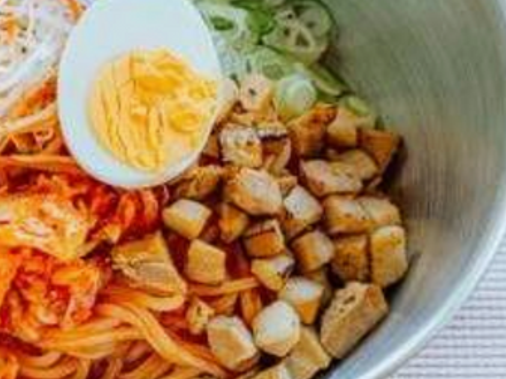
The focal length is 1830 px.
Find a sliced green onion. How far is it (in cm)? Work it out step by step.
Position in the image: (297, 39)
Opposite edges: (277, 27), (321, 54)
Apparent size = sqrt((321 - 277)**2 + (54 - 27)**2) = 52 px
Real size ~ 1.4 cm
Distance = focal length * real size / apparent size = 1830 * 1.4 / 52 = 49.3 cm
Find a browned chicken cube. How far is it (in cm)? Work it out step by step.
Position in the image: (351, 316)
Opposite edges: (326, 349), (375, 285)
Apparent size = sqrt((375 - 326)**2 + (349 - 285)**2) = 81 px
Real size ~ 1.9 cm
Distance = focal length * real size / apparent size = 1830 * 1.9 / 81 = 42.9 cm
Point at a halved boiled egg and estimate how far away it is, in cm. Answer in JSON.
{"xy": [139, 86], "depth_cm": 44.1}
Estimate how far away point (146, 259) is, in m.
0.433
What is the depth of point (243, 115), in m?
0.454
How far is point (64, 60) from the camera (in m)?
0.447
